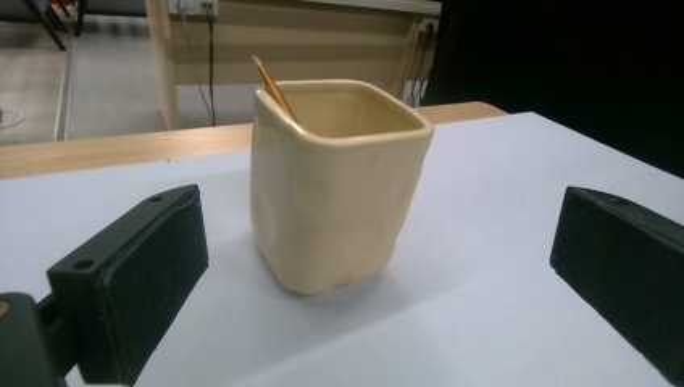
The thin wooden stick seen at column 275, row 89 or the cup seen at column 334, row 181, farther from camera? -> thin wooden stick
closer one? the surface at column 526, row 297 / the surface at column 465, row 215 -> surface at column 526, row 297
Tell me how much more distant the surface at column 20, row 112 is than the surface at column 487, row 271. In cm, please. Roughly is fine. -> 146
